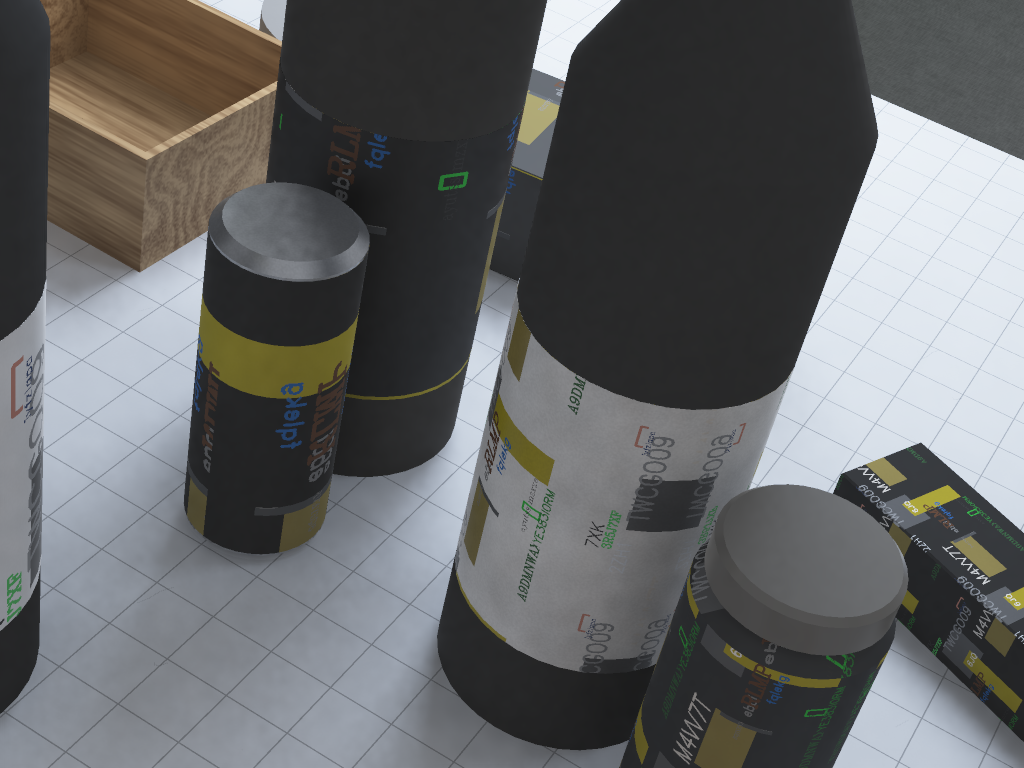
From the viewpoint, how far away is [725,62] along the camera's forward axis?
0.44m

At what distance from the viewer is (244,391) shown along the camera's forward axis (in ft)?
1.89

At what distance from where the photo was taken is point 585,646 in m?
0.55

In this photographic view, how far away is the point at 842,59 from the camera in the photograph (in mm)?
447

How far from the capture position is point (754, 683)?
1.540 ft

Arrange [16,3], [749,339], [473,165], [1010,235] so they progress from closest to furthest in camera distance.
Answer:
[16,3] → [749,339] → [473,165] → [1010,235]

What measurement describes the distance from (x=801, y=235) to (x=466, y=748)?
8.75 inches

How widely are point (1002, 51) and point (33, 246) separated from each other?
2863mm

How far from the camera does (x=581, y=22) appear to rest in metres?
1.01

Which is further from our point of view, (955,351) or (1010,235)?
(1010,235)

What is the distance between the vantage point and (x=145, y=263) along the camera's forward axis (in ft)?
2.45

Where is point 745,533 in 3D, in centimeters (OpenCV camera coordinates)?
(6.5, 4.1, 47.4)

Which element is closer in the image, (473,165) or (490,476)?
(490,476)

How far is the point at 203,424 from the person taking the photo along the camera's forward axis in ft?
1.96

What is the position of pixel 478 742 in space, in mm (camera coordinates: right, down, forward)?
(-11, 122, 582)

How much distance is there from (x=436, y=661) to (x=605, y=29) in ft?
0.81

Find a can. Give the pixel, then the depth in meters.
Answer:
(272, 365), 0.568 meters

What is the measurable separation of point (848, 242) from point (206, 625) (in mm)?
421
